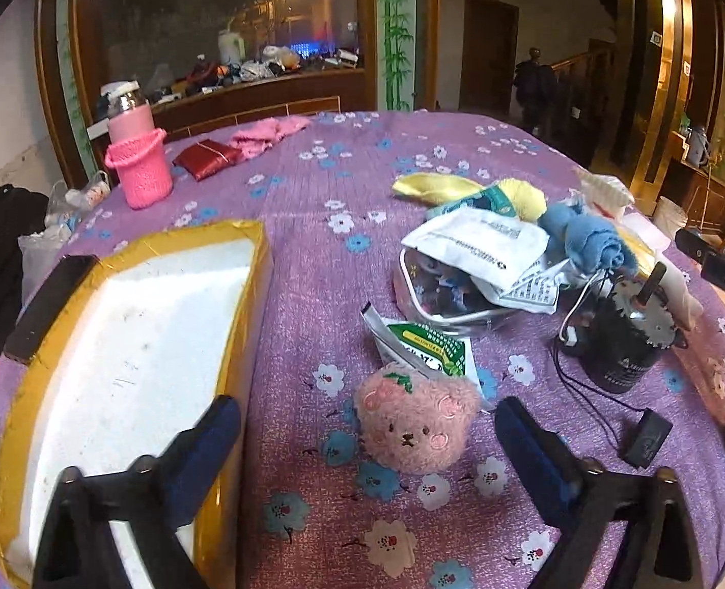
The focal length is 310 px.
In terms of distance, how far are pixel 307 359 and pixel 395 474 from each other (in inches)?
3.30

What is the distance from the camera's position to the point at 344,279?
23.2 centimetres

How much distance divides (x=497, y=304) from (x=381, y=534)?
0.14 m

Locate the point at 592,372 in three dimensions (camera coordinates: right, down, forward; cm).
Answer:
(15.2, 5.0, 16.1)

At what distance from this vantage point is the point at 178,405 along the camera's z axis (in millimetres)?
156

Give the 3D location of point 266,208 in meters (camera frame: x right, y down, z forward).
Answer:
(-0.103, -0.093, 0.317)

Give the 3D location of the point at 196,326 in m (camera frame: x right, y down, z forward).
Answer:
(-0.118, 0.021, 0.200)

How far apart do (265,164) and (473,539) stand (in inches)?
18.85

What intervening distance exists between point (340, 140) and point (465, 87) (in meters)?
4.53

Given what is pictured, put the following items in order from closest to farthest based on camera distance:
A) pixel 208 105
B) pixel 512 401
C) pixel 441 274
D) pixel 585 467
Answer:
pixel 585 467 → pixel 512 401 → pixel 441 274 → pixel 208 105

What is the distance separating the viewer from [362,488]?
0.13 metres

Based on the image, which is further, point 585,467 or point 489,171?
point 489,171

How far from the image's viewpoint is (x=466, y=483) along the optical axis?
125 millimetres

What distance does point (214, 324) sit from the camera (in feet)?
0.66

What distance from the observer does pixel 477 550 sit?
0.10 m

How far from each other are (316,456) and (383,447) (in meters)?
0.04

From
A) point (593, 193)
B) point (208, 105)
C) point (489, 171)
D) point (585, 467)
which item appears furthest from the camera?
point (208, 105)

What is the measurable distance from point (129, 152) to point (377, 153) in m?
0.36

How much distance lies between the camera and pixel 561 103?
222.7 centimetres

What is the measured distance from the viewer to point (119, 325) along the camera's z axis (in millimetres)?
202

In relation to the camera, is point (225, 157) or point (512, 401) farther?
point (225, 157)

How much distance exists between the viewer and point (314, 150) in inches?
17.83

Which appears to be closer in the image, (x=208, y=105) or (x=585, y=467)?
(x=585, y=467)
